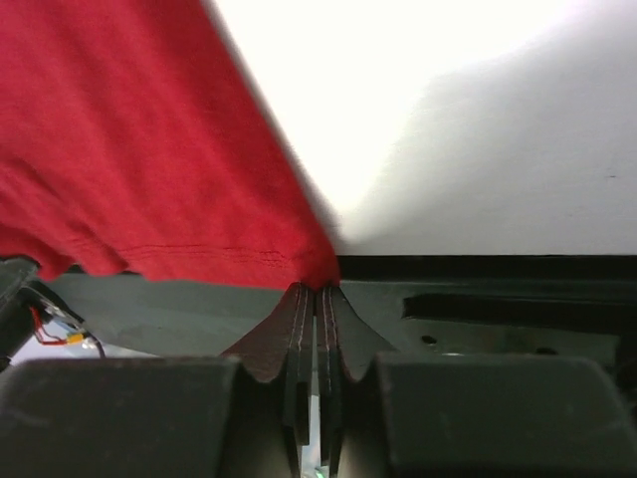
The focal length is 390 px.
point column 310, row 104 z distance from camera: 3.9 in.
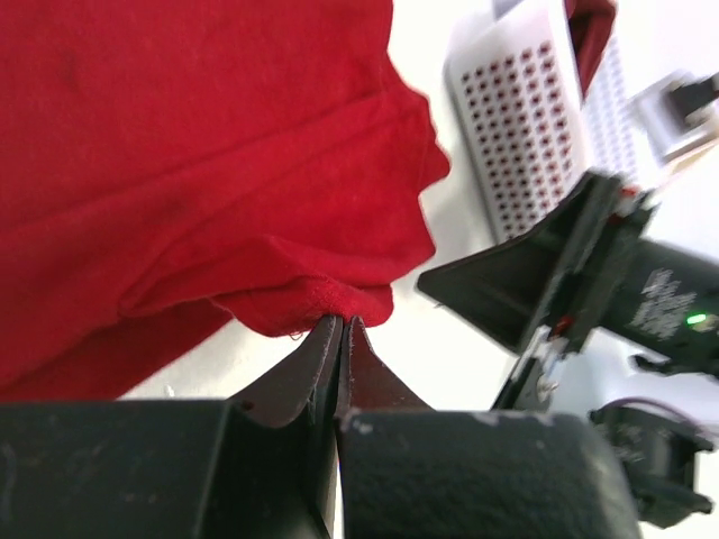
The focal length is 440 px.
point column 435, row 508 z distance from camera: 1.1 in.
